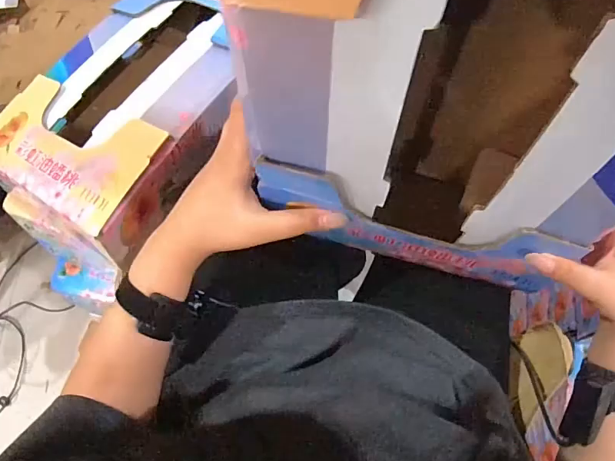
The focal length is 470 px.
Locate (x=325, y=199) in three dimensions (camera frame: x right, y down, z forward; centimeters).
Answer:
(1.3, -2.2, 33.7)

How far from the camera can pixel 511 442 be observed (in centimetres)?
39.4

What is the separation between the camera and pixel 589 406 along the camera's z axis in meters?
0.29

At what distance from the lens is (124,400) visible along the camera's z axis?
1.108 ft

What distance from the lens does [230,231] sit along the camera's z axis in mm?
355

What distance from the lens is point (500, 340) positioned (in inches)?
17.97

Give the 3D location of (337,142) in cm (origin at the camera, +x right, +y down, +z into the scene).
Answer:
(1.7, -5.2, 27.6)

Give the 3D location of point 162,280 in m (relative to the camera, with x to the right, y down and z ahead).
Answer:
(-0.112, 0.037, 0.349)

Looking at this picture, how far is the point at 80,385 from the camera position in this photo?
337 millimetres

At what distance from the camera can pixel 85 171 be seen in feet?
1.46

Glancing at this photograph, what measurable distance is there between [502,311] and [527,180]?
0.26 meters

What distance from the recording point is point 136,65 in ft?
2.05

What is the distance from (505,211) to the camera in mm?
283
